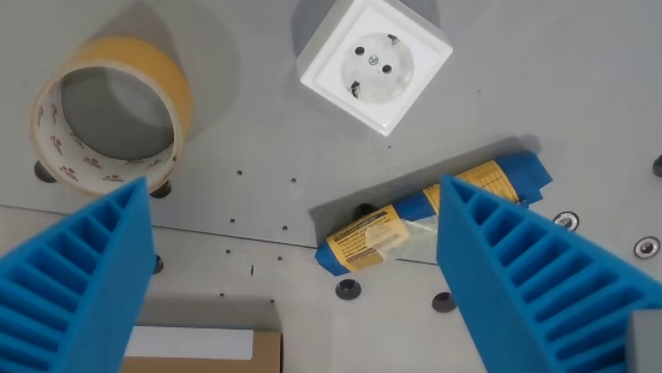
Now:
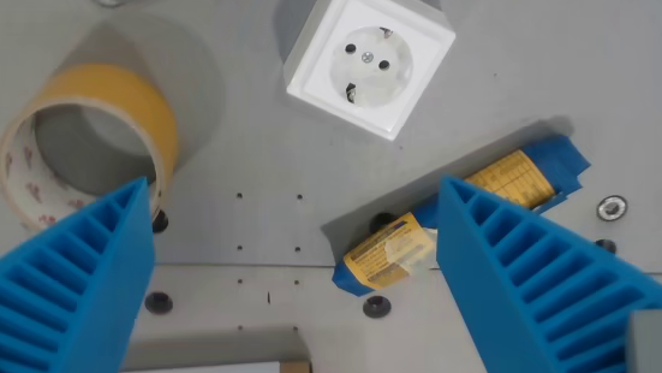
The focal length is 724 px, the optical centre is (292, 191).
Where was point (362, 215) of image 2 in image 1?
[346, 204]
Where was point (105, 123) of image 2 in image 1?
[127, 91]
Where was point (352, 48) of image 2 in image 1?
[361, 51]
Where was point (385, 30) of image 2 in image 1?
[392, 38]
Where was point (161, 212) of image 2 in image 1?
[167, 181]
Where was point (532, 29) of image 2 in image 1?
[516, 55]
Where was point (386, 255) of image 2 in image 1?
[365, 240]
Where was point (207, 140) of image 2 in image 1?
[217, 118]
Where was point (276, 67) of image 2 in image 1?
[289, 61]
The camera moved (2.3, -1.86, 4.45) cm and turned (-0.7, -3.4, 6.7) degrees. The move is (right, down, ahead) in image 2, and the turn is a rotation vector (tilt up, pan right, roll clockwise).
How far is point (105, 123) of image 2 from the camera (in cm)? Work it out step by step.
In image 1: (127, 91)
Lens distortion: small
Corrected for the turn = (127, 91) rotated by (0.7, 3.4, -6.7) degrees = (160, 101)
Shift in x = 160 − 105 = 55 px
Pixels from centre = 160 − 292 = -132 px
Depth = (focal length × move right − pixels from centre × move ahead) ÷ shift = (724 × 2.3 − (-132) × 4.45) ÷ 55 = (1665.2 − (-587.4)) ÷ 55 = 2252.6 ÷ 55 = 41.0 cm
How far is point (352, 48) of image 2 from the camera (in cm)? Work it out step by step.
In image 1: (361, 51)
Lens distortion: small
Corrected for the turn = (361, 51) rotated by (0.7, 3.4, -6.7) degrees = (387, 31)
Shift in x = 387 − 352 = 35 px
Pixels from centre = 387 − 292 = 95 px
Depth = (focal length × move right − pixels from centre × move ahead) ÷ shift = (724 × 2.3 − 95 × 4.45) ÷ 35 = (1665.2 − 422.75) ÷ 35 = 1242.45 ÷ 35 = 35.5 cm
